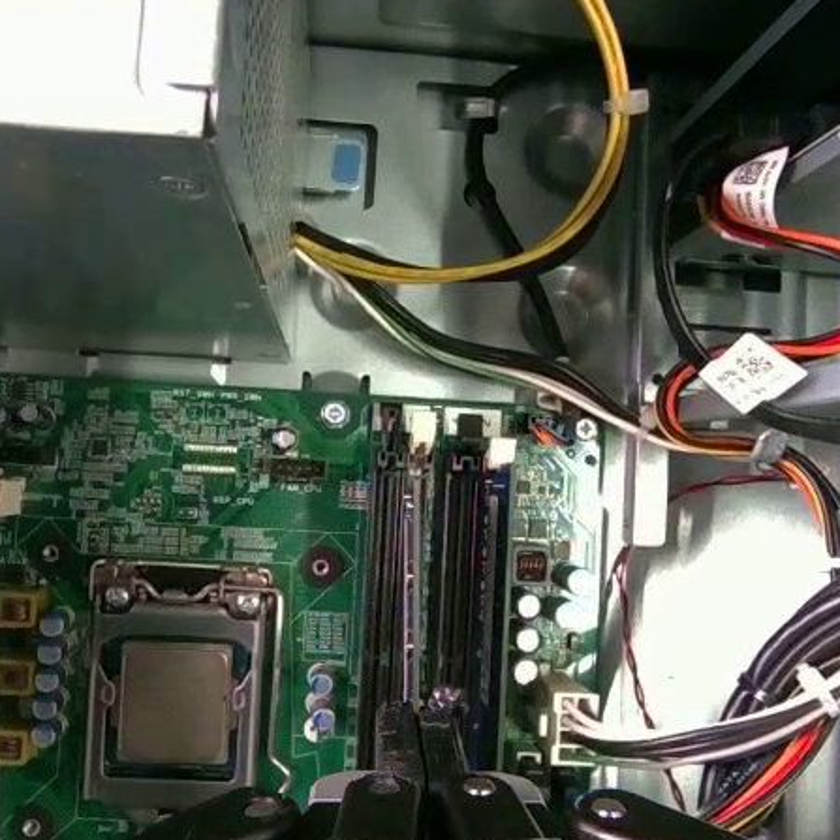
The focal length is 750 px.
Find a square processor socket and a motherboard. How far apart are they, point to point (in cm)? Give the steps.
Square processor socket: pixel (179, 681), depth ≈ 20.1 cm
Motherboard: pixel (79, 609), depth ≈ 20.6 cm
Difference across the image ≈ 3.4 cm
Depth difference = 20.6 - 20.1 = 0.5 cm
Distance = sqrt(difference across the image^2 + depth difference^2) = sqrt(3.4^2 + 0.5^2) = 3.4 cm
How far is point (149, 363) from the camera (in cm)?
21.4
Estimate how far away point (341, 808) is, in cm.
9.8
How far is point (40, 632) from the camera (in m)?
0.203
